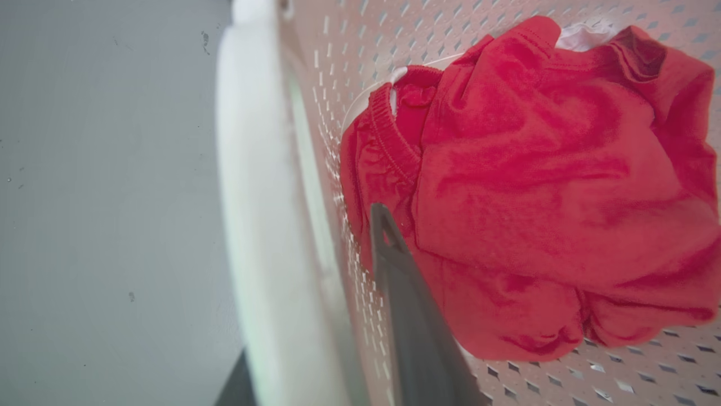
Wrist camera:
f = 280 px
Prompt: Where in the image do you see a red garment, and how far from the camera (in inches)?
Response: (534, 186), 7.0 in

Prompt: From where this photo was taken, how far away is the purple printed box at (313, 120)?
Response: not in this picture

Prompt: Looking at this photo, what's the depth of the spot at (573, 216)?
Response: 6.5 in

